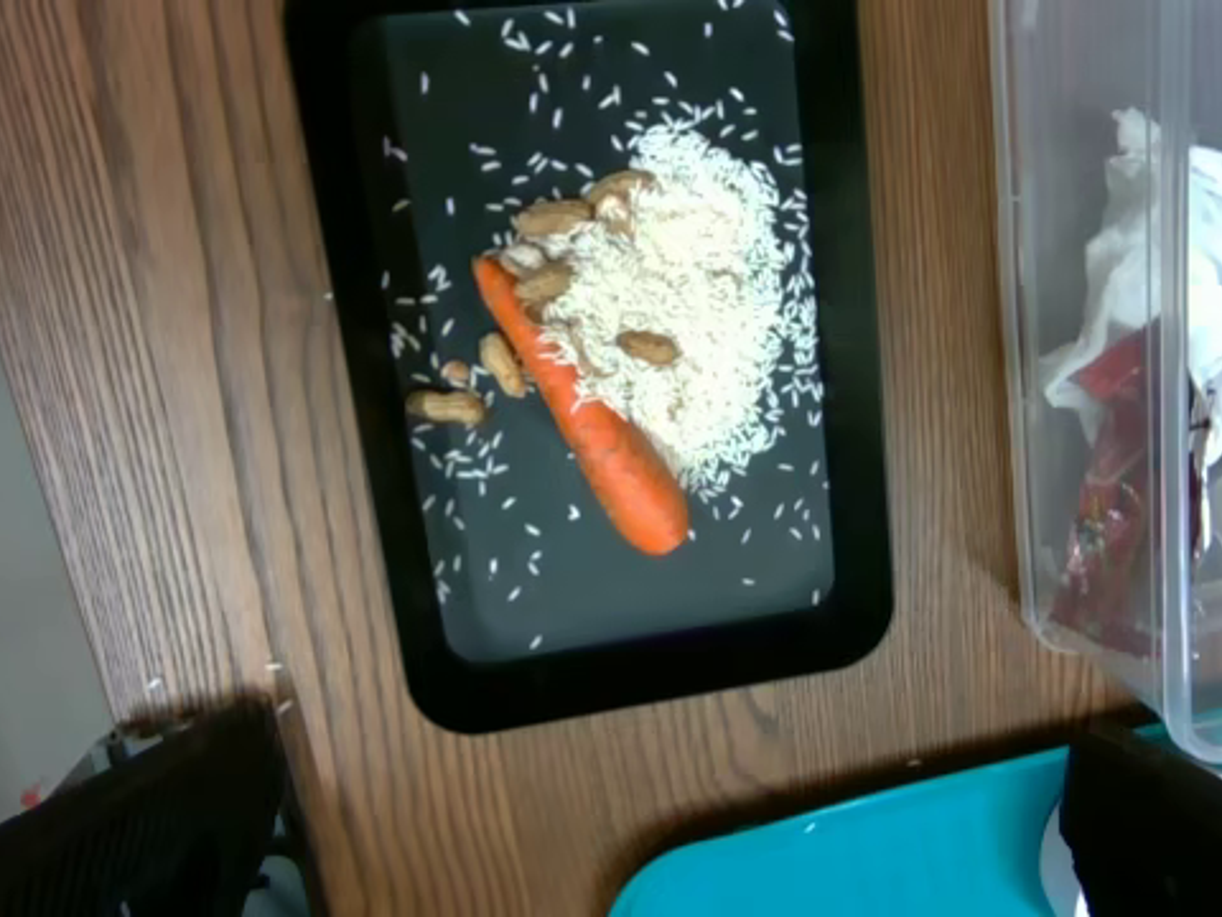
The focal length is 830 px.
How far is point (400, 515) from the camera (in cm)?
31.7
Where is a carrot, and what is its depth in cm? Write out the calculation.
Location: (635, 487)
Opposite edges: (481, 257), (676, 549)
Span in the image = sqrt((676 - 481)^2 + (549 - 257)^2) = 351 px
Actual span: about 13.0 cm
Distance from the camera = focal length * actual span / span in the image = 830 * 13.0 / 351 = 30.7 cm
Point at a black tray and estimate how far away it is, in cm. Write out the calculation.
Location: (630, 627)
Opposite edges: (349, 369), (875, 334)
Span in the image = sqrt((875 - 349)^2 + (369 - 334)^2) = 527 px
Actual span: about 20.5 cm
Distance from the camera = focal length * actual span / span in the image = 830 * 20.5 / 527 = 32.3 cm
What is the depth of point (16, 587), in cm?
30.0
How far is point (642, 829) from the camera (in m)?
0.365
